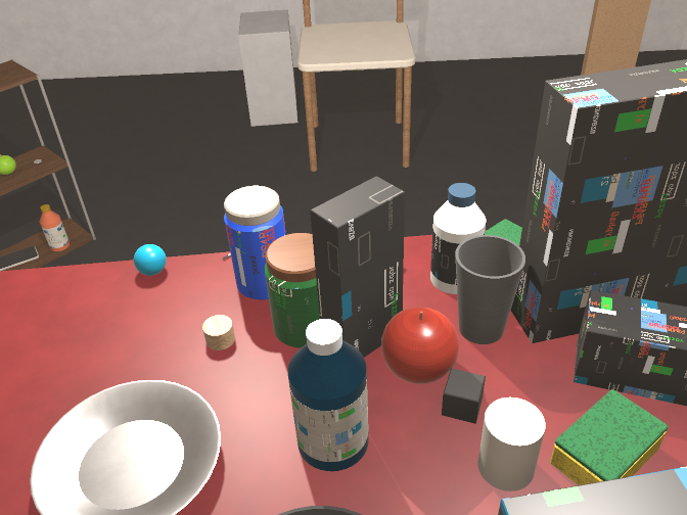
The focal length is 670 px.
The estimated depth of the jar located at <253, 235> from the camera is 29.2 inches.
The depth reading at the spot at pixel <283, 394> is 27.4 inches.
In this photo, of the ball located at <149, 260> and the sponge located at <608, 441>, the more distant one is the ball.
